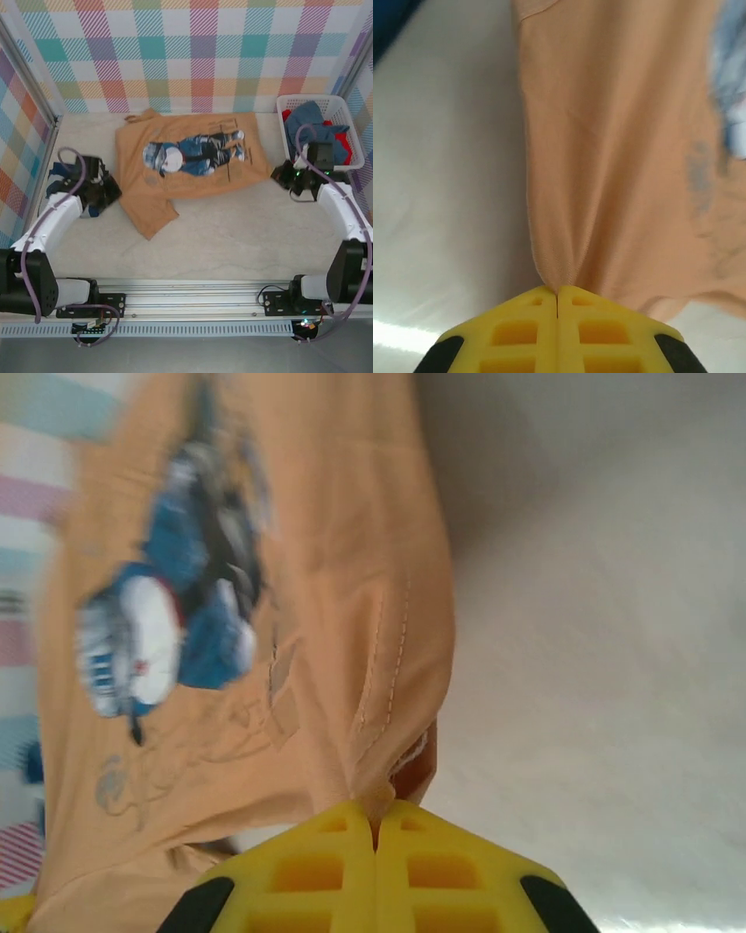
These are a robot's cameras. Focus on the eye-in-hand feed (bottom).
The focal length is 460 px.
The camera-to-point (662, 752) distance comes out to 18.4 cm.
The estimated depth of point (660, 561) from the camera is 18.0 cm.
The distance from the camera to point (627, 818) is 19.3 cm.
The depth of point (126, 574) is 44.7 cm.
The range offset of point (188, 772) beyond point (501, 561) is 14.9 cm.
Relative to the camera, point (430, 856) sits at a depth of 7.0 cm.
